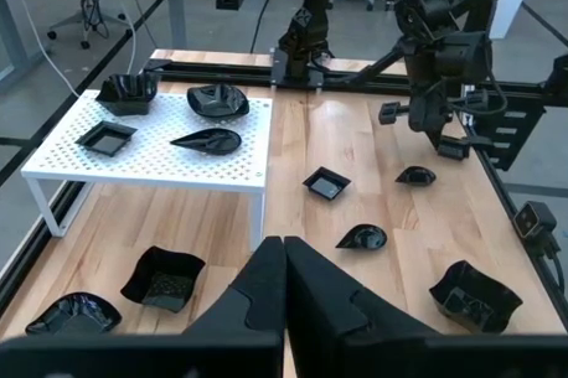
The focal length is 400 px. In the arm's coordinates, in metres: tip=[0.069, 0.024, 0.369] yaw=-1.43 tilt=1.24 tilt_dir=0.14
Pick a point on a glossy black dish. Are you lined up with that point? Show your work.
Glossy black dish: pixel (216, 141)
Spot straight below the gripper: below the picture
Offset right in the picture: about -0.053 m
Offset up in the picture: about 0.385 m
Picture right, in the arm's axes = (cos(yaw), sin(yaw)) = (cos(-1.43), sin(-1.43)) = (0.140, -0.990)
Picture up, in the arm's axes = (-sin(yaw), cos(yaw)) = (0.990, 0.140)
Move = offset right * picture right + offset up * picture up = -0.053 * (0.140, -0.990) + 0.385 * (0.990, 0.140) = (0.374, 0.106) m
Target = tip + move = (0.069, 0.024) + (0.374, 0.106) = (0.443, 0.130) m
Length of the move = sqrt(0.374^2 + 0.106^2) = 0.389 m
Lined up (within 0.02 m)? 0.389 >= 0.02, so no
